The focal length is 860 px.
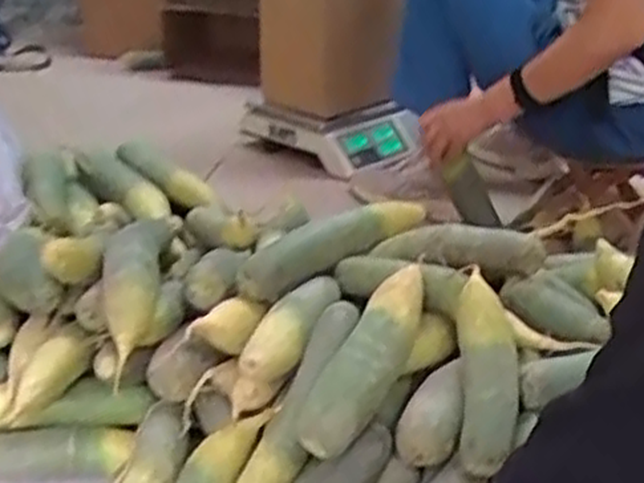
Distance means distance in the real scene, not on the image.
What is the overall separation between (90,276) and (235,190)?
504 mm

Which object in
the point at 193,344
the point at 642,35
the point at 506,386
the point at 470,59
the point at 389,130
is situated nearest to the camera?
the point at 506,386

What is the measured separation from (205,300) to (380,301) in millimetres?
194

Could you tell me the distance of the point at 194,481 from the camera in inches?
32.32

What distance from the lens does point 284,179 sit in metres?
1.537

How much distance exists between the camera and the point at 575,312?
90.4 cm

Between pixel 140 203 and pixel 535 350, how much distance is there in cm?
66.9

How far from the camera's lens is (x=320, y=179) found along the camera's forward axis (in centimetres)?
159.7

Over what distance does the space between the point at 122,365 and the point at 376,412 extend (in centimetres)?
26.4

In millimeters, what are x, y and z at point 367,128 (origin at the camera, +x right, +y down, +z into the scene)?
(90, -226, 1713)

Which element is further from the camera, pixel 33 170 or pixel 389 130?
pixel 389 130

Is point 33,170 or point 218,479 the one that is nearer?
point 218,479

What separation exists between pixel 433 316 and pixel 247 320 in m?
0.196

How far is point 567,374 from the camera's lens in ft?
2.670

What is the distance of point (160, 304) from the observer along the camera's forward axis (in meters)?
0.905

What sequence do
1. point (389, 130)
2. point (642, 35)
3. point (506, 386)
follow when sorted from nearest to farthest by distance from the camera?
point (506, 386)
point (642, 35)
point (389, 130)

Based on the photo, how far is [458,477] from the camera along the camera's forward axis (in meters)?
0.783

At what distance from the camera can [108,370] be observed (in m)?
0.913

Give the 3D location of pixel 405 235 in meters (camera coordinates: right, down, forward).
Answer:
(0.097, -0.007, 0.992)

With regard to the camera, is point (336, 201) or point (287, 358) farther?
point (336, 201)

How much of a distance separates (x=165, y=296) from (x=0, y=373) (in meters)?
0.236

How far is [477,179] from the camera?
4.761 ft

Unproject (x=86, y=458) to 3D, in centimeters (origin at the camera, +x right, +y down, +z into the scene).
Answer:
(-26.1, 24.1, 96.2)
